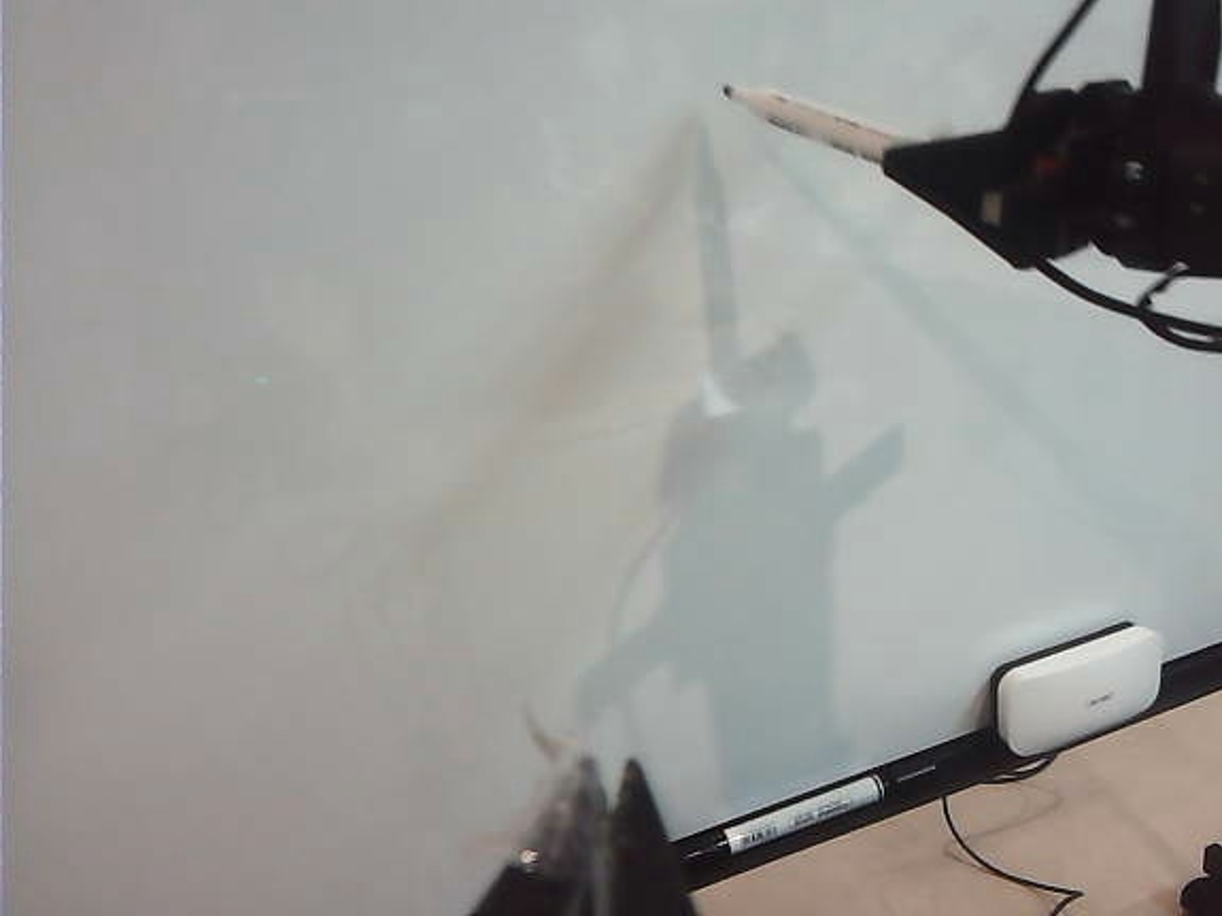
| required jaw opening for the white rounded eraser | 6.3 centimeters |
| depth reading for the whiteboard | 43.4 centimeters |
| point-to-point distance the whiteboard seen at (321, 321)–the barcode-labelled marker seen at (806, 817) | 41.3 centimeters |
